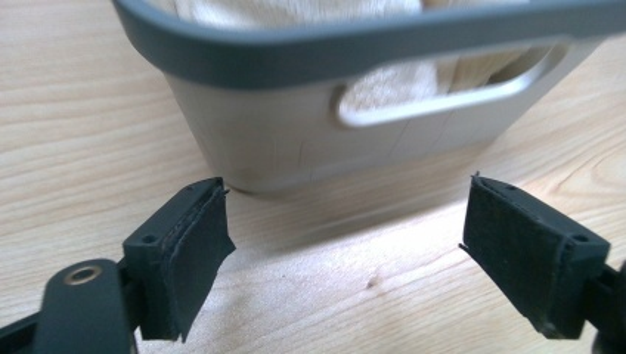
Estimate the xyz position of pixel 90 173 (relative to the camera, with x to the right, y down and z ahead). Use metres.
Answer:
(-0.105, -0.002, 0.150)

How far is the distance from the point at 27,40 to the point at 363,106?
20.8cm

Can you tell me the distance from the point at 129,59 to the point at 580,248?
0.731 ft

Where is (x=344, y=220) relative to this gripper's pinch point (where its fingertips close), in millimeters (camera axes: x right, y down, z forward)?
(5, 13, 37)

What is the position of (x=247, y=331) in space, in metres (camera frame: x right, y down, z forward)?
(-0.025, 0.059, 0.123)

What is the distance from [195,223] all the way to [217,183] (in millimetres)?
19

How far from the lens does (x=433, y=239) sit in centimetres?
14.9

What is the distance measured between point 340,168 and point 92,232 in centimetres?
11.1

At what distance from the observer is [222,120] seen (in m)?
0.097

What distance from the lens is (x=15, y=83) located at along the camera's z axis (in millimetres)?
172

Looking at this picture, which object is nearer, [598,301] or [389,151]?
[598,301]

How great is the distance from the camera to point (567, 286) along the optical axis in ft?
0.219

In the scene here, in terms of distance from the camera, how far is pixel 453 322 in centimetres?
13.1

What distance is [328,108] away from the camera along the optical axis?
0.099 m

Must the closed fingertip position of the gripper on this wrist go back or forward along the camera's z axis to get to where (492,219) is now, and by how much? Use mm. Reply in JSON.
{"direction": "back", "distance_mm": 27}

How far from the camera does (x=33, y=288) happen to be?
0.404 ft

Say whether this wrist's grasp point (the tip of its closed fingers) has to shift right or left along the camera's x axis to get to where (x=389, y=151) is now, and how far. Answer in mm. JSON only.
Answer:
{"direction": "right", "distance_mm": 24}

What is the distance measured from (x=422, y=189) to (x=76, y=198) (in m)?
0.164

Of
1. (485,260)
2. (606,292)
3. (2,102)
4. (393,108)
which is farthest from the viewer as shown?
(2,102)

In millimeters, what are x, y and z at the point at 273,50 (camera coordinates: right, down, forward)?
(-9, -29, 73)

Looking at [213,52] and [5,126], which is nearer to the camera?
[213,52]

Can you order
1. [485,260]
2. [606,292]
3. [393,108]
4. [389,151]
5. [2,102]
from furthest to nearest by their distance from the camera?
[2,102], [389,151], [393,108], [485,260], [606,292]

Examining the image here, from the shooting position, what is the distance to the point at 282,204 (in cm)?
15.2

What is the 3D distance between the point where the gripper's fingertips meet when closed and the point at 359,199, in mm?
45

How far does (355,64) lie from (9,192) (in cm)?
16.1

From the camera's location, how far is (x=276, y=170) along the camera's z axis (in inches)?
5.18

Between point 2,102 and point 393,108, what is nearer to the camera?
point 393,108
